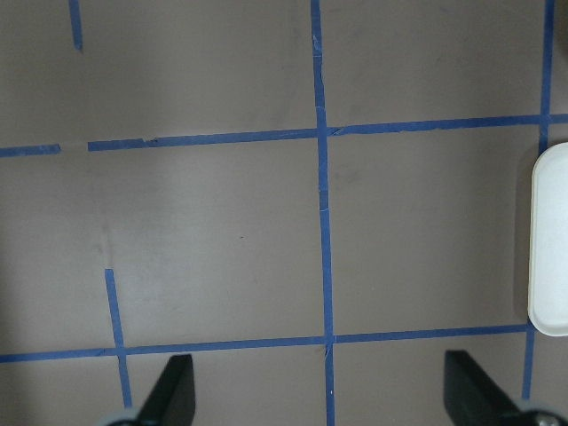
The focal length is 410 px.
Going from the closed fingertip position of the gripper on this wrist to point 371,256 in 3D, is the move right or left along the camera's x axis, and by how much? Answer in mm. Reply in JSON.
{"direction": "right", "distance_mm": 86}

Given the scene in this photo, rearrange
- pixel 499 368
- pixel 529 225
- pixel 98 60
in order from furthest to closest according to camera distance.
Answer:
1. pixel 499 368
2. pixel 529 225
3. pixel 98 60

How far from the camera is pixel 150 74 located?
42.6 cm

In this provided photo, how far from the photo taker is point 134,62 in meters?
0.423

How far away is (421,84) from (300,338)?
31.5cm

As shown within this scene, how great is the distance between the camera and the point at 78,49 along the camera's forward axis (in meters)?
0.420

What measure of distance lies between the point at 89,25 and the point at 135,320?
32.4cm

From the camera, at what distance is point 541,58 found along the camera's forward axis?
42.6 cm

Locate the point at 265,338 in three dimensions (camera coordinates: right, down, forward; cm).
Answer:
(-2.3, 14.7, 48.9)

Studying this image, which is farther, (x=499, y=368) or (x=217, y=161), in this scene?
(x=499, y=368)

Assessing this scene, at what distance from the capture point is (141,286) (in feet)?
1.555

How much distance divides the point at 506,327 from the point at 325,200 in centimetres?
26.8

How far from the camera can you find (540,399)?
51.0 centimetres

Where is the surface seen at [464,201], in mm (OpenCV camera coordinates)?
(199, -14, 458)

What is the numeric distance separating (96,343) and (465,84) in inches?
19.95

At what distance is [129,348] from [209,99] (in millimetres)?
304

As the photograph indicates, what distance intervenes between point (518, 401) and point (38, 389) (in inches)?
23.30

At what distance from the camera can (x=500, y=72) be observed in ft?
1.407

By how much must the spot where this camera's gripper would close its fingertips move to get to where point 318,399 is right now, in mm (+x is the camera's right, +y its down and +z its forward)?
(29, 171, 347)

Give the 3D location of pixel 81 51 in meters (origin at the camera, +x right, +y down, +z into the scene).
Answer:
(-0.209, -0.166, 0.420)

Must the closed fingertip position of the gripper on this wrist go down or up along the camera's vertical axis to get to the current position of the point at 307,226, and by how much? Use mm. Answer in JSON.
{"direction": "up", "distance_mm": 44}

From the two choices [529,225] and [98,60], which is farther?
[529,225]

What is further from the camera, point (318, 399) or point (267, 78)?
point (318, 399)

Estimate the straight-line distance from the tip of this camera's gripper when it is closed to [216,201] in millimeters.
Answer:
315

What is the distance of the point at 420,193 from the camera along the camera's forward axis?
1.494ft

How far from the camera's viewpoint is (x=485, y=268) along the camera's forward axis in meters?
0.474

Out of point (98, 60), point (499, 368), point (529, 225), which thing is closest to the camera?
point (98, 60)
